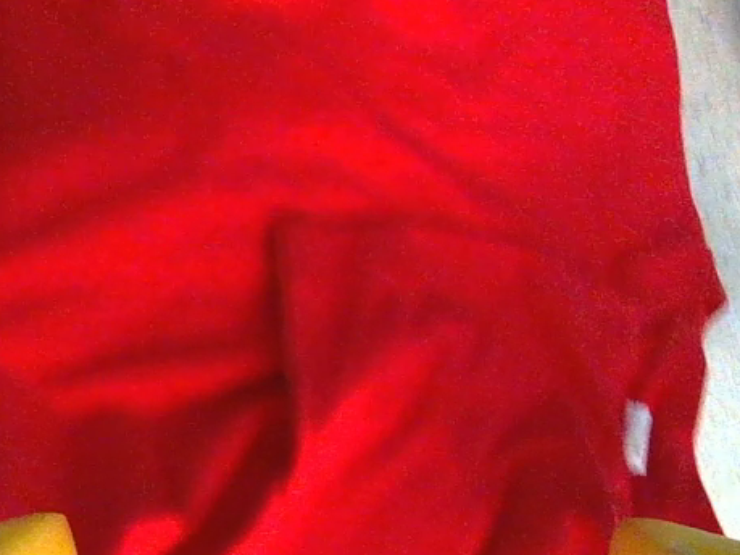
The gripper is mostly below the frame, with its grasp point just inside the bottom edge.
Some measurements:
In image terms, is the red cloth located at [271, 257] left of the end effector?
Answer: Yes.
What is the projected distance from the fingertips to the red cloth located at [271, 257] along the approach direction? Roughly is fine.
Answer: 0.11 m.
